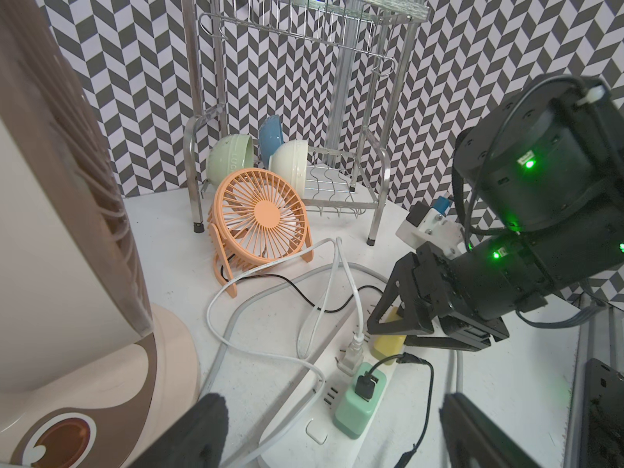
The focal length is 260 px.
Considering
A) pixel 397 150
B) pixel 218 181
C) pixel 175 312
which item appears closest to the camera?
pixel 175 312

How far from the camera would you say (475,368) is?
32.9 cm

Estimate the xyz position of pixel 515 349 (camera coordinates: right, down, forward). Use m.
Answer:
(0.279, 0.149, 0.365)

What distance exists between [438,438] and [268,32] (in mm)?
698

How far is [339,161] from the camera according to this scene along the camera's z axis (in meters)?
0.771

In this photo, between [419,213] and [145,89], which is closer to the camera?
[419,213]

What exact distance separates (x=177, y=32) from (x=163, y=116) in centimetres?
13.5

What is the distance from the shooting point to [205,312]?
1.050 ft

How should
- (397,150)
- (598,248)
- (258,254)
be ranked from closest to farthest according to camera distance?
1. (598,248)
2. (258,254)
3. (397,150)

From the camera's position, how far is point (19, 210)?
0.077 meters

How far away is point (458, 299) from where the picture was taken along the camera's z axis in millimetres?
204

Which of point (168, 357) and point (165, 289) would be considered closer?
point (168, 357)

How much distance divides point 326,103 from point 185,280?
2.039ft

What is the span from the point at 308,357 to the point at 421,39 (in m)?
0.657

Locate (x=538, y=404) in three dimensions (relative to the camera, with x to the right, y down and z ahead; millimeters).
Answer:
(263, 186, 308)

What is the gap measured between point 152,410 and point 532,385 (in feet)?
1.387

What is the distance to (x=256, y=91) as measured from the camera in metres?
0.600

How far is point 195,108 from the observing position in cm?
43.1

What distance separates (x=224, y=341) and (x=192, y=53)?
15.25 inches

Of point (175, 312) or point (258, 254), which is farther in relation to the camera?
point (258, 254)

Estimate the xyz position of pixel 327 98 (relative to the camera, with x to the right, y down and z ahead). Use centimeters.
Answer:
(4.5, -36.3, 75.7)

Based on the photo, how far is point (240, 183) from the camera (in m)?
0.363

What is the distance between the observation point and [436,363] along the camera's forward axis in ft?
1.066
